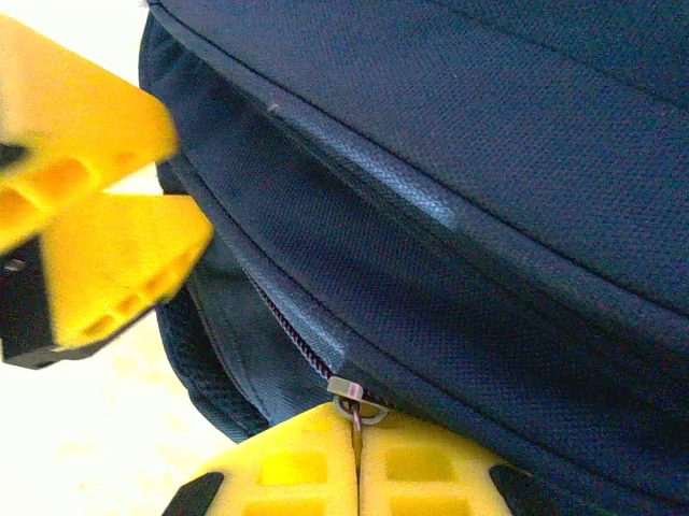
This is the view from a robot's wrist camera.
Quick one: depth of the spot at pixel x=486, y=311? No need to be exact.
That's 3 inches.
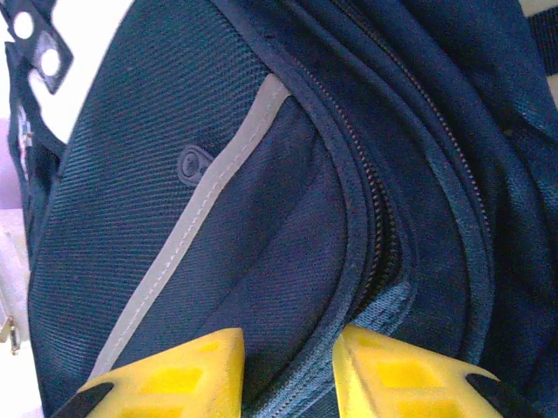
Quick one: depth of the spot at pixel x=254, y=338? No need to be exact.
That's 4 inches.
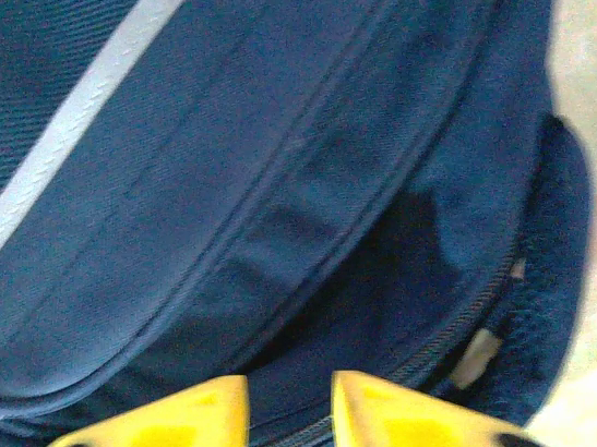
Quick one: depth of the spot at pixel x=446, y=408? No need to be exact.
That's 3 inches.
